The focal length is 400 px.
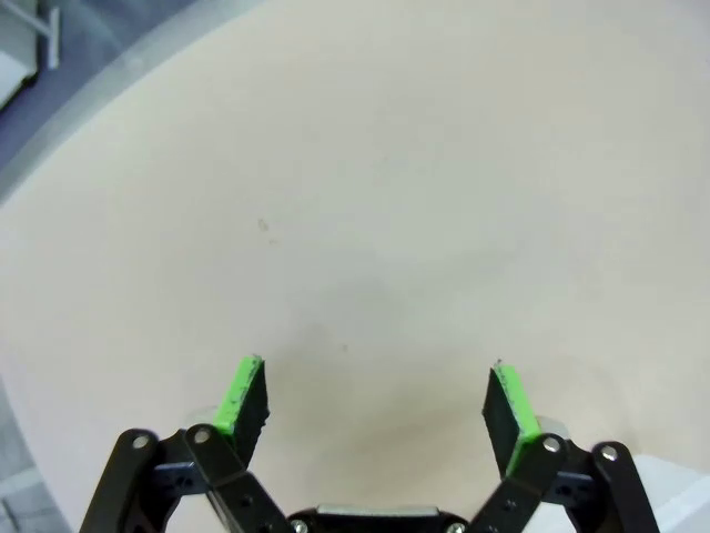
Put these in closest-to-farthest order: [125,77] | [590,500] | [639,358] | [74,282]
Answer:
[590,500]
[639,358]
[74,282]
[125,77]

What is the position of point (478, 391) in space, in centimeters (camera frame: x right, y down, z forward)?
(7.4, 7.1, 22.6)

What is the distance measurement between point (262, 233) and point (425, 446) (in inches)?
6.56

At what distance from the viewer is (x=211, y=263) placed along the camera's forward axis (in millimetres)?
252

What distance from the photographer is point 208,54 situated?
26.8cm

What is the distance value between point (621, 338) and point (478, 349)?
0.322 ft

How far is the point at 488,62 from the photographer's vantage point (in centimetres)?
23.9

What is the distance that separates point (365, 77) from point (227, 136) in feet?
0.335

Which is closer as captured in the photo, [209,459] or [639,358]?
[209,459]

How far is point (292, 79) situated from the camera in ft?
0.839

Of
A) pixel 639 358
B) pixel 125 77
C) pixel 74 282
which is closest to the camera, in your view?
pixel 639 358

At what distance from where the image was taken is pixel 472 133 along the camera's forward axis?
23.7 cm

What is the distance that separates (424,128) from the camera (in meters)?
0.241

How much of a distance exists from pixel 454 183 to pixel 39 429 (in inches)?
15.85

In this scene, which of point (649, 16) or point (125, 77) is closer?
point (649, 16)

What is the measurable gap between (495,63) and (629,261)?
0.159 m

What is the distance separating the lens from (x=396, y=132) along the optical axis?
24.3 cm

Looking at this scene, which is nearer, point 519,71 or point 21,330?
point 519,71

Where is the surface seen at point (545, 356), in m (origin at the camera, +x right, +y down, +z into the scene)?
(0.115, 0.051, 0.222)

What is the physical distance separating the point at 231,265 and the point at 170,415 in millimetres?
116

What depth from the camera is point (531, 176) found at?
230 mm

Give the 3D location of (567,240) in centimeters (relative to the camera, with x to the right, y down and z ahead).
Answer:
(13.1, -2.0, 22.5)

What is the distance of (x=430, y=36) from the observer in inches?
9.67
